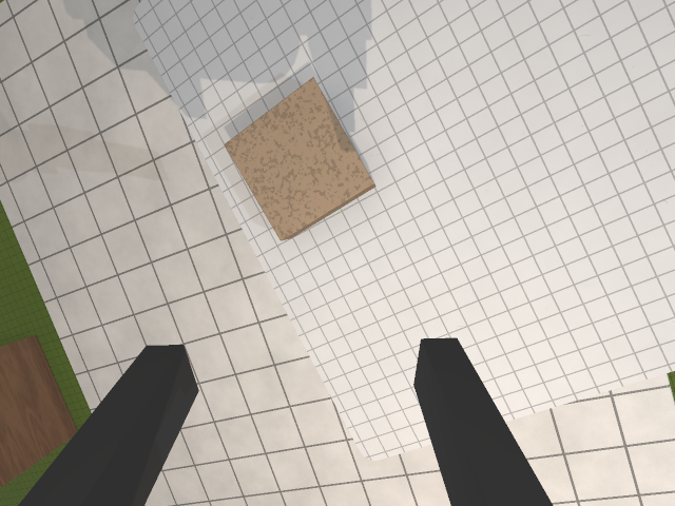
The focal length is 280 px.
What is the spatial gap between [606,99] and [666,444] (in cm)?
29.8

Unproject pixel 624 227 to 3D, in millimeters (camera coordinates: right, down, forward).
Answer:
(234, -21, 228)

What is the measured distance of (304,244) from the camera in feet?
0.917

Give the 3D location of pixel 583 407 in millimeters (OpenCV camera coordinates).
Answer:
(222, 140, 253)

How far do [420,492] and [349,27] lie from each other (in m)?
0.458

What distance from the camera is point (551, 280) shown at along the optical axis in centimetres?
24.3

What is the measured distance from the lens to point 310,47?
0.830ft

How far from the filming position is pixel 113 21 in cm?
28.4

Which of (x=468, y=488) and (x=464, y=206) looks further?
(x=464, y=206)

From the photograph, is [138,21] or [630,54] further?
[138,21]

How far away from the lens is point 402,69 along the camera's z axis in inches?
9.52

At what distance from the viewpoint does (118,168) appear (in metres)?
0.306

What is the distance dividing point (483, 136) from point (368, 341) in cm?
21.3

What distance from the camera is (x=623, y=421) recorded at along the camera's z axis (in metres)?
0.248

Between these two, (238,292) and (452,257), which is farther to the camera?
(238,292)

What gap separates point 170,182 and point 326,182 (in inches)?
7.07

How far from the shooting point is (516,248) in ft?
0.803
